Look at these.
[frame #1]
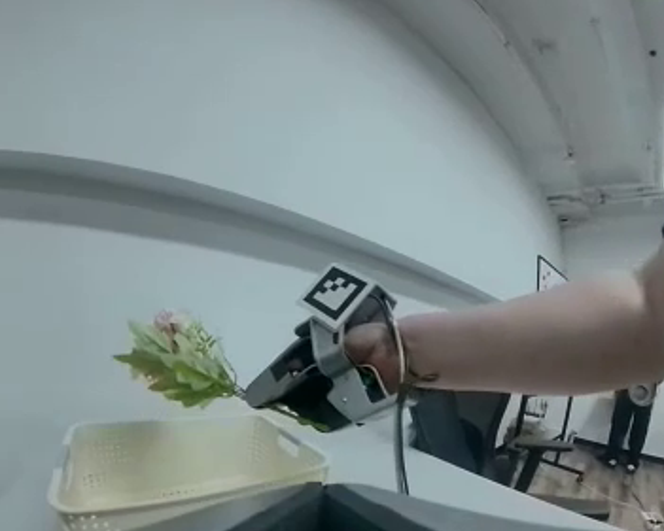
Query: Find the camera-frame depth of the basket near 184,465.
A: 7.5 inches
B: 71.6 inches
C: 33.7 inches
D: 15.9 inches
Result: D
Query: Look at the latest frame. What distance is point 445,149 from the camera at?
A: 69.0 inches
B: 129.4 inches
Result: A
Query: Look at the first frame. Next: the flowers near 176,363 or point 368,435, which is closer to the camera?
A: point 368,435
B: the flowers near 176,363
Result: B
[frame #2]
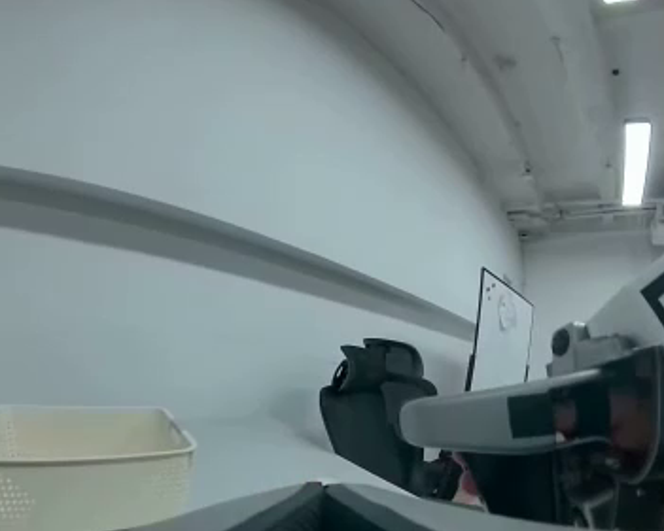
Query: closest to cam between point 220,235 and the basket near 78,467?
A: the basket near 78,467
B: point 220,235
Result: A
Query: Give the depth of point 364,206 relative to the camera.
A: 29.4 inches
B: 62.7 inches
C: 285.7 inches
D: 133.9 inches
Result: B
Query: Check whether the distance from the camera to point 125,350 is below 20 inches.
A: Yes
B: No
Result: B
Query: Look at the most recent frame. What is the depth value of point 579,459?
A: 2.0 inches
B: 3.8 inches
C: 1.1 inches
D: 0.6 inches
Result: B
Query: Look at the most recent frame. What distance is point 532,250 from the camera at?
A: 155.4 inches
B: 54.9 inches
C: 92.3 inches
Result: A
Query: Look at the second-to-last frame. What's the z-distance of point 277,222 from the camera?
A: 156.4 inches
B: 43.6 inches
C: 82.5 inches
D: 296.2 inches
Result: B
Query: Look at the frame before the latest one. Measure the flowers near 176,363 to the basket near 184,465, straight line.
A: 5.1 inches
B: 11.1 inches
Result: B
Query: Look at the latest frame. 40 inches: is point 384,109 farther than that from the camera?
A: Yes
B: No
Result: A
